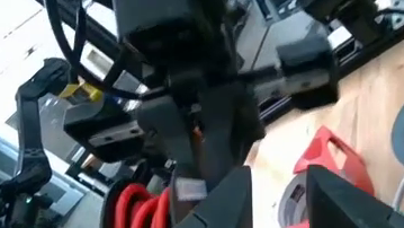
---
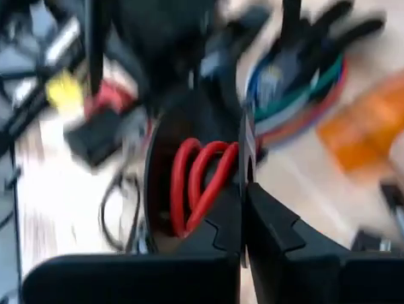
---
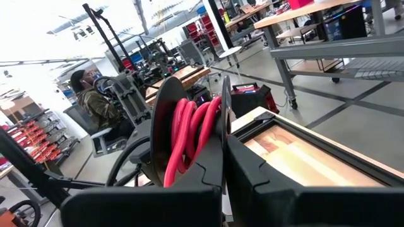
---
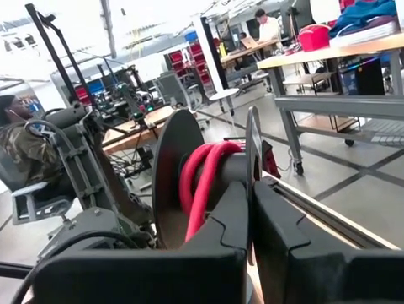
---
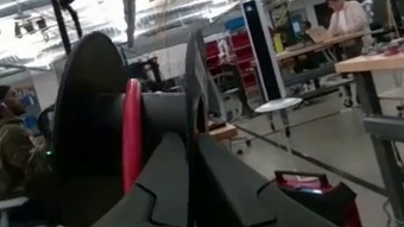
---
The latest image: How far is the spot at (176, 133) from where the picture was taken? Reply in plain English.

The camera depth at the spot at (176, 133) is 10.7 cm.

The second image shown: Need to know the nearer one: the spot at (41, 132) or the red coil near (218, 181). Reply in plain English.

Comparing the spot at (41, 132) with the red coil near (218, 181), the nearer to the camera is the red coil near (218, 181).

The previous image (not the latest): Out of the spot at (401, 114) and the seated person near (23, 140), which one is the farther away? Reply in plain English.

Checking the spot at (401, 114) against the seated person near (23, 140), the farther from the camera turns out to be the seated person near (23, 140).

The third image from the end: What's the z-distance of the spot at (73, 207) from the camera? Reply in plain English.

From the look of it, the spot at (73, 207) is 3.4 cm from the camera.

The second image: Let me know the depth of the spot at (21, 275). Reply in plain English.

The estimated depth of the spot at (21, 275) from the camera is 47.1 cm.

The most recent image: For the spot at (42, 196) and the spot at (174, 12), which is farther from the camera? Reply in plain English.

Depth comparison of the spot at (42, 196) and the spot at (174, 12): the farther is the spot at (174, 12).

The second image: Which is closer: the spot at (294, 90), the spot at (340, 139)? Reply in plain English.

Measured from the camera, the closer of the spot at (294, 90) and the spot at (340, 139) is the spot at (340, 139).

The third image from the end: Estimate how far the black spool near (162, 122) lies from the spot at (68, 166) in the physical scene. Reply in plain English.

The spot at (68, 166) and the black spool near (162, 122) sit about 475.7 cm from each other.

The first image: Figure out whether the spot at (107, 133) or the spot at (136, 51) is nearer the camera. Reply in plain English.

Looking at the spot at (136, 51) and the spot at (107, 133), the camera sits closer to the spot at (136, 51).

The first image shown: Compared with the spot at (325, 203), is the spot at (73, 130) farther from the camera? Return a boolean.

True

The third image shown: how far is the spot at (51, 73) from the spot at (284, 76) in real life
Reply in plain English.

Straight-line distance, the spot at (284, 76) to the spot at (51, 73): 491.7 cm.

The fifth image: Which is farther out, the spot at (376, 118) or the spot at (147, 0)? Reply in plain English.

Checking the spot at (376, 118) against the spot at (147, 0), the farther from the camera turns out to be the spot at (147, 0).

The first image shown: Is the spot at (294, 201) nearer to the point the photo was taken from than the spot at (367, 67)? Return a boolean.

True

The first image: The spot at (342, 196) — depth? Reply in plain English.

The camera sees the spot at (342, 196) at a depth of 7.8 cm.

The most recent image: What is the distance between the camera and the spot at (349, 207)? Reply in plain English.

The photo places the spot at (349, 207) at a depth of 202.7 cm.

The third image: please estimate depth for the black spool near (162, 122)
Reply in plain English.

The black spool near (162, 122) appears at a camera distance of 11.6 cm.

